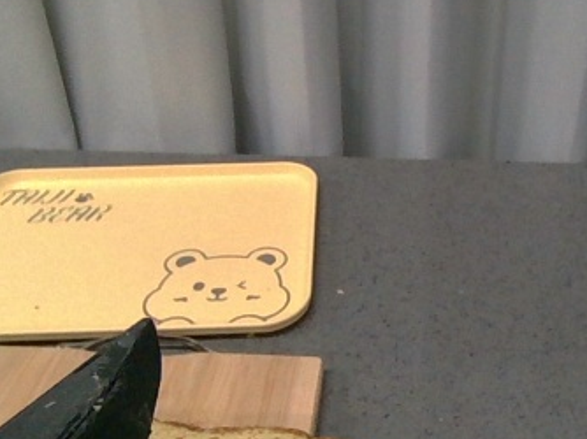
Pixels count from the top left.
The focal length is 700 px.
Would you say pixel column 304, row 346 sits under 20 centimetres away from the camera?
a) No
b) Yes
a) No
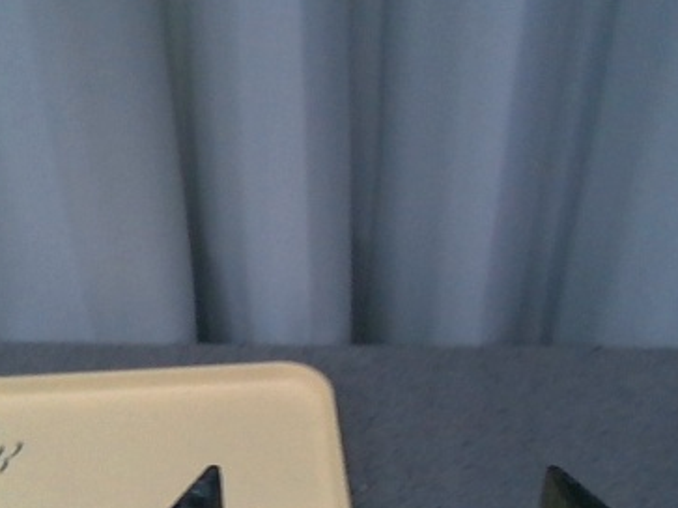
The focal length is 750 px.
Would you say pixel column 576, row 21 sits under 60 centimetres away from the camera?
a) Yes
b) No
a) Yes
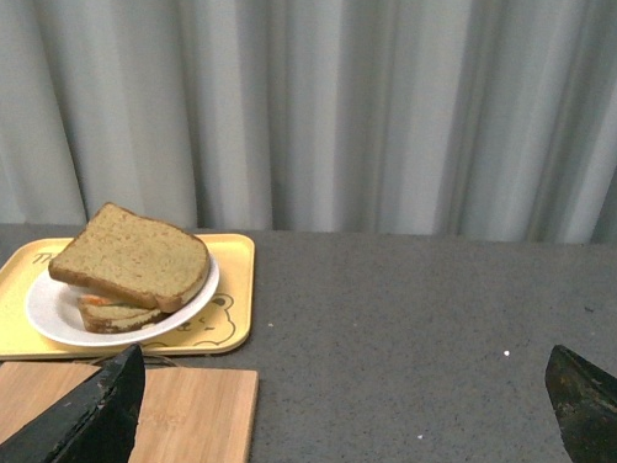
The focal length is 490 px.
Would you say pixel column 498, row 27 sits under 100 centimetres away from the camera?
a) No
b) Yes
b) Yes
